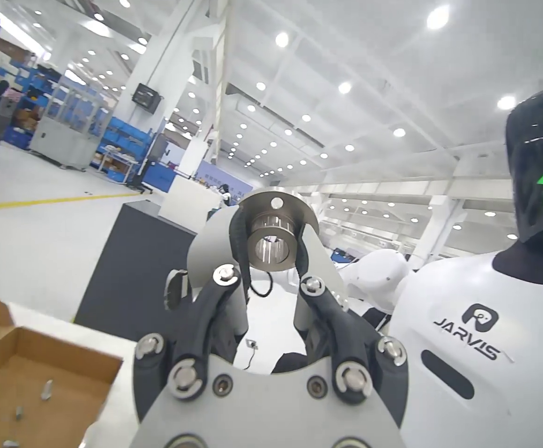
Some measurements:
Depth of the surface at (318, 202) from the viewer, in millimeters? 7807
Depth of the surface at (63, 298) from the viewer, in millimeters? 1550
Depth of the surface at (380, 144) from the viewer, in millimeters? 5778
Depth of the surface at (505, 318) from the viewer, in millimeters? 221
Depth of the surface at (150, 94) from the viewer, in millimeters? 4754
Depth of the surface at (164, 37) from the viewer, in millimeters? 4566
